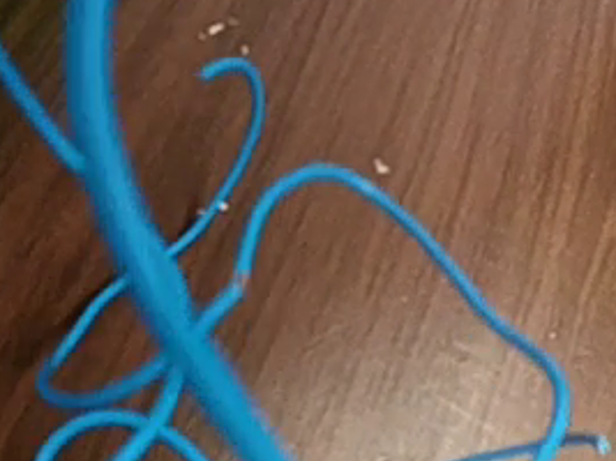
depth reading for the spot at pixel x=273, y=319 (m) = 0.15
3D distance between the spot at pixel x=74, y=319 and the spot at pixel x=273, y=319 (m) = 0.04
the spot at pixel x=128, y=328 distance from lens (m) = 0.14
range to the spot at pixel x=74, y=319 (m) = 0.14
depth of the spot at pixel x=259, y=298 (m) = 0.15
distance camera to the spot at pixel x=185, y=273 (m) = 0.15
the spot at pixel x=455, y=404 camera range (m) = 0.15
